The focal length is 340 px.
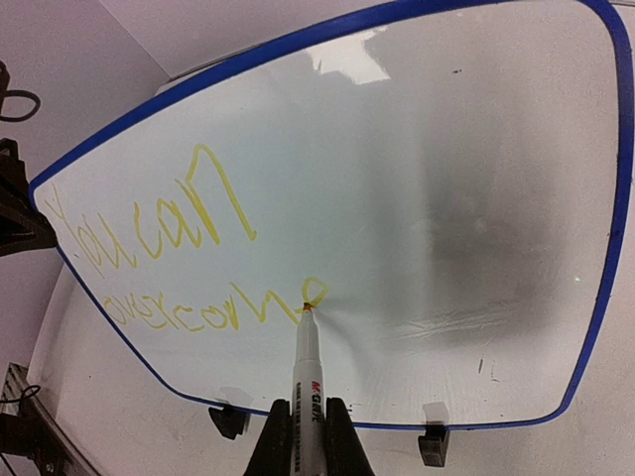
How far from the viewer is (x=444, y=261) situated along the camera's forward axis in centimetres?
11.0

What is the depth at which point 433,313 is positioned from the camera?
125 millimetres

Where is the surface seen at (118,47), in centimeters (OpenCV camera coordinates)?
(-45.0, -44.9, 62.7)

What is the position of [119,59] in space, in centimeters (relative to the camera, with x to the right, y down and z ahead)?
(-44.6, -41.6, 63.6)

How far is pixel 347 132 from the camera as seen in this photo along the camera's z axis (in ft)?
0.312

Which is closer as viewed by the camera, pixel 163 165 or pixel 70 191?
pixel 163 165

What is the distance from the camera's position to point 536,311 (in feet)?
0.356

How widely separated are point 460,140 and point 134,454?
399 mm

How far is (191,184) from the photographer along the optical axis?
125 mm

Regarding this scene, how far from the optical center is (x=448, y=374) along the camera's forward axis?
0.142 meters

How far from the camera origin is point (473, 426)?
162 mm

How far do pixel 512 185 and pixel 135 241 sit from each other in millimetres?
166

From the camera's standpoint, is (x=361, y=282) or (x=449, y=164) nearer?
(x=449, y=164)

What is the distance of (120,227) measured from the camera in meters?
0.157

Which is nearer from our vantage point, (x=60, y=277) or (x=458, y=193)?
(x=458, y=193)

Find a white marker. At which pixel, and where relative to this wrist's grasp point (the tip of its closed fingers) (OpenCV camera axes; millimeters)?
[306, 381], offset (-4, -5, 10)

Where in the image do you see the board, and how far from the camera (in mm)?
(427, 149), 90 mm

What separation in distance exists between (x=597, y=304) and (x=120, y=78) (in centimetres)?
87.3

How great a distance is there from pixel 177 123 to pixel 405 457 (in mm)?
233
